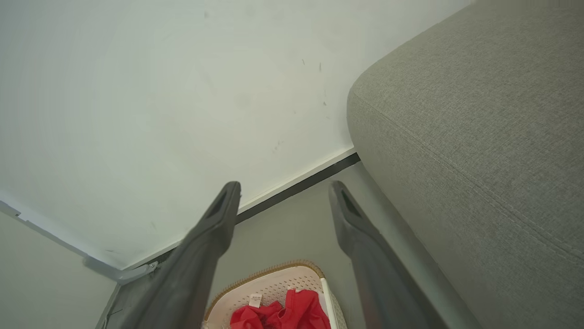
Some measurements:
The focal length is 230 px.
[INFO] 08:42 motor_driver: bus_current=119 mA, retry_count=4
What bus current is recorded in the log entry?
119 mA
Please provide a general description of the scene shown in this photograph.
The photograph shows the corner of a room with pale walls and a grey floor, viewed from above a pair of dark gripper fingers. A large grey upholstered piece of furniture occupies the right side. A light-coloured basket containing red fabric sits on the floor near the bottom.
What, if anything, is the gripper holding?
The gripper is not holding anything.
How big is the depth gap between the surface at (217, 69) and the surface at (422, 255)? [centimeters]
Approximately 8.1 cm.
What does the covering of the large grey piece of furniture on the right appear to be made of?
Woven fabric
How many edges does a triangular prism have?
Nine edges
